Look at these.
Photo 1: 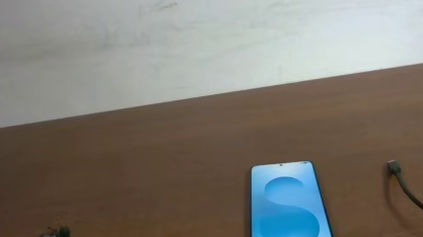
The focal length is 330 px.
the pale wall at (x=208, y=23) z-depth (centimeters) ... 56.7
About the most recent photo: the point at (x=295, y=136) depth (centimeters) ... 45.2
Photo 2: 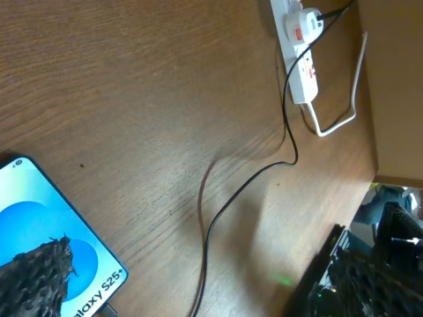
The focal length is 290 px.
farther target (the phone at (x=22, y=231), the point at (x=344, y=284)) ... phone at (x=22, y=231)
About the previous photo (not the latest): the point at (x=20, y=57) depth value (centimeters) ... 58.4
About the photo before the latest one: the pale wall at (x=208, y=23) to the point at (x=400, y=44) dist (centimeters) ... 35.2
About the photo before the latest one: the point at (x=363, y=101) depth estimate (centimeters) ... 50.9
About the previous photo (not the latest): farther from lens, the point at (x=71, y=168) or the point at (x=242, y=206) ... point at (x=71, y=168)
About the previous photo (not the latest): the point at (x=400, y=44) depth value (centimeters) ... 58.9
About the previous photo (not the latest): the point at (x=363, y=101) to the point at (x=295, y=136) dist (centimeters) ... 14.6
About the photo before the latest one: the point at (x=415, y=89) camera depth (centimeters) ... 52.0
